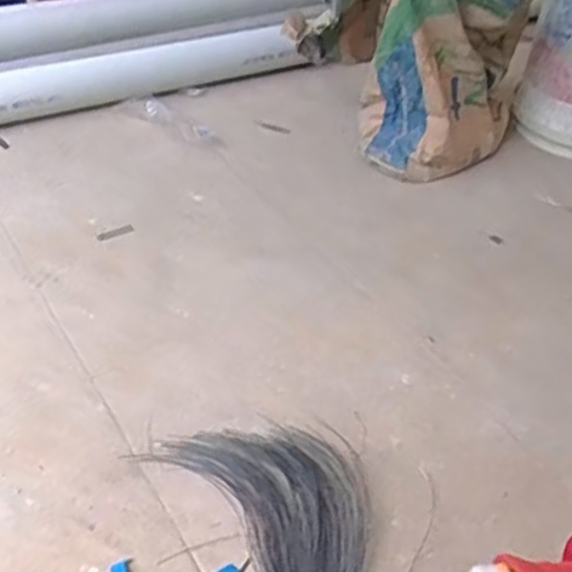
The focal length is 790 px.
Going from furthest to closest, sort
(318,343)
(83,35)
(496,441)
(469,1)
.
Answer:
(83,35) > (469,1) > (318,343) > (496,441)

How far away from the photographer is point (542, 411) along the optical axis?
3.006ft

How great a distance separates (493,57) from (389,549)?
2.526 feet

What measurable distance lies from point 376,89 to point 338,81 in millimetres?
202

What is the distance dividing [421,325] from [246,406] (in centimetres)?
25.3

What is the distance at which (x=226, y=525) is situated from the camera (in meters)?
0.804

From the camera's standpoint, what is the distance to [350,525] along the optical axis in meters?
0.796

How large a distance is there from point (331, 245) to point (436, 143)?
302 mm

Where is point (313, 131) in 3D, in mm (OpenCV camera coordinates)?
(47, -262, 1331)

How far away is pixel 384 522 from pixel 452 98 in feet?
2.276

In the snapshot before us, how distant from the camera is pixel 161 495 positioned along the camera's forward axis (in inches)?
32.74

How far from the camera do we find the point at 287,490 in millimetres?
829

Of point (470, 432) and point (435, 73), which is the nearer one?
point (470, 432)

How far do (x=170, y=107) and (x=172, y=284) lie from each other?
17.45 inches

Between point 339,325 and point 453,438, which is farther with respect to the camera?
point 339,325

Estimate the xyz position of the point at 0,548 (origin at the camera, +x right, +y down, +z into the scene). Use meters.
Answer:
(-0.274, 0.253, 0.779)

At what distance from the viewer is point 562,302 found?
1.116 metres

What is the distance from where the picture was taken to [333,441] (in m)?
0.867

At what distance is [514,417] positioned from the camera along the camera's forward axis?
0.912 m

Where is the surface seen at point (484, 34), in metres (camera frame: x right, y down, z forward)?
(0.295, -0.374, 1.156)

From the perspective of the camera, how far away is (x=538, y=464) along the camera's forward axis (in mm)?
872

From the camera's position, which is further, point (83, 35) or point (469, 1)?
point (83, 35)

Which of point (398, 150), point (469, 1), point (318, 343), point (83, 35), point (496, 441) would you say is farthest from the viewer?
point (83, 35)
